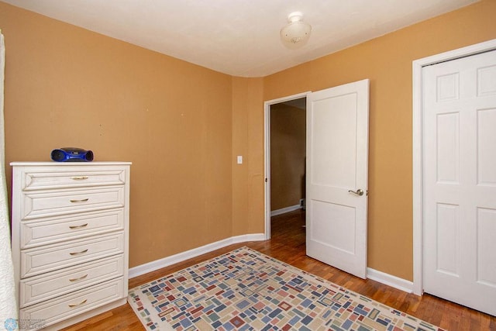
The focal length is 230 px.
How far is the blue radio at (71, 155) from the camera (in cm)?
180.8
